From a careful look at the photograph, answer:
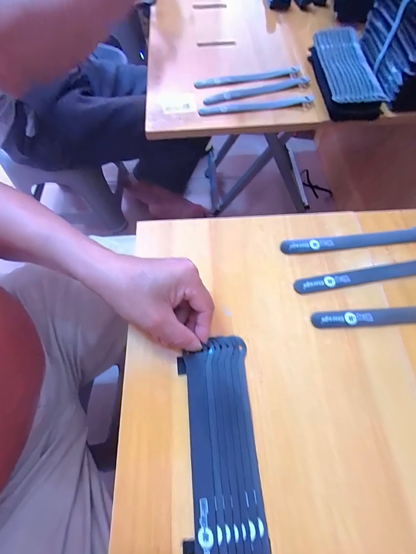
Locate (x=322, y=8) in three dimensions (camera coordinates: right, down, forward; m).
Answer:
(0.271, -0.635, 0.596)

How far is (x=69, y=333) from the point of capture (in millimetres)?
360

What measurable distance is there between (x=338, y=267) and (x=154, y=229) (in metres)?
0.242

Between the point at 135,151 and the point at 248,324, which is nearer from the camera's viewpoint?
the point at 248,324

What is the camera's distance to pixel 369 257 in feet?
1.039

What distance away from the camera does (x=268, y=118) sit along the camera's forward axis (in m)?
0.432

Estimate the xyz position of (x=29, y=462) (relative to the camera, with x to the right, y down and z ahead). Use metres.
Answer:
(-0.219, 0.228, 0.310)

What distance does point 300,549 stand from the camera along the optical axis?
0.214 metres

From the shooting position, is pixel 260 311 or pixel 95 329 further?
pixel 95 329

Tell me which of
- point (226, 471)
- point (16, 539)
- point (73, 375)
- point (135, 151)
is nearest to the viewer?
point (226, 471)

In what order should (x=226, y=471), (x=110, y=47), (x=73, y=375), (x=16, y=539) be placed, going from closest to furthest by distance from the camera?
(x=226, y=471) → (x=16, y=539) → (x=73, y=375) → (x=110, y=47)

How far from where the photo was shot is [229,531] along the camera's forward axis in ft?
0.674

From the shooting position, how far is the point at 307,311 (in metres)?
0.289

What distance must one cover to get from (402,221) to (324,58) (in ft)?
1.199

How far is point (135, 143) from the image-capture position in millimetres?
643

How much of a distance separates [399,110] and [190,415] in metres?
0.590

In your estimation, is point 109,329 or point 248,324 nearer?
point 248,324

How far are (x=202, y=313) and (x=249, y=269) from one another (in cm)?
9.9

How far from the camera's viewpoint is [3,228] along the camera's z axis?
0.849 feet

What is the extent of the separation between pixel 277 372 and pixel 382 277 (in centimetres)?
17.7

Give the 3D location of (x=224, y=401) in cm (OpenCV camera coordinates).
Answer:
(1.6, 12.5, 25.3)

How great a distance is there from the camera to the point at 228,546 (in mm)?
201

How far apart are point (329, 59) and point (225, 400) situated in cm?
60.5
